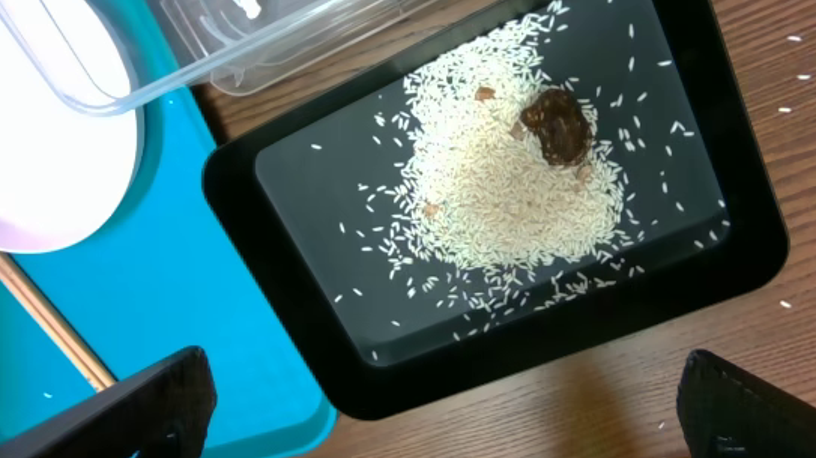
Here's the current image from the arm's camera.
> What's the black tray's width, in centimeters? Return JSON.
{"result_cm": 27.4}
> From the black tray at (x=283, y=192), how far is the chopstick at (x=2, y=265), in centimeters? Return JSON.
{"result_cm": 21.2}
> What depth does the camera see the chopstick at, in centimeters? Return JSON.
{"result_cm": 33.3}
